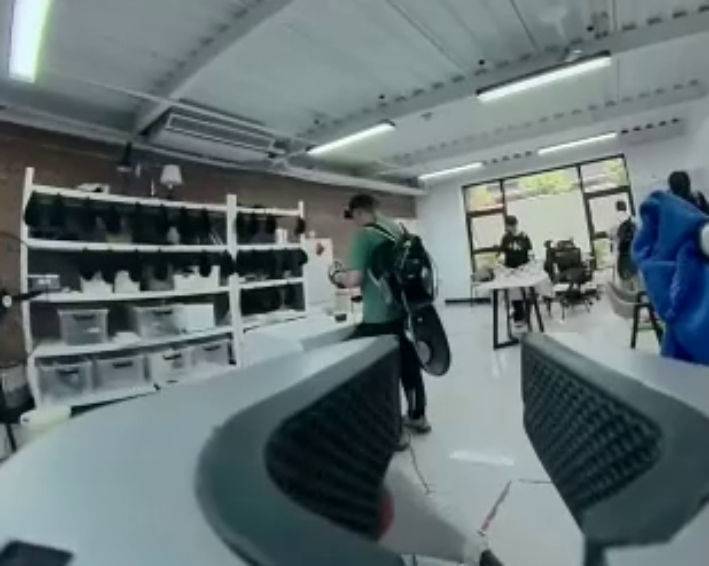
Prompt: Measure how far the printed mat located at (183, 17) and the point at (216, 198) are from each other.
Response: I'd need a view that shows the printed mat, and this one doesn't.

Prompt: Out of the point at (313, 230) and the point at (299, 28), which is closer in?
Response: That would be the point at (299, 28).

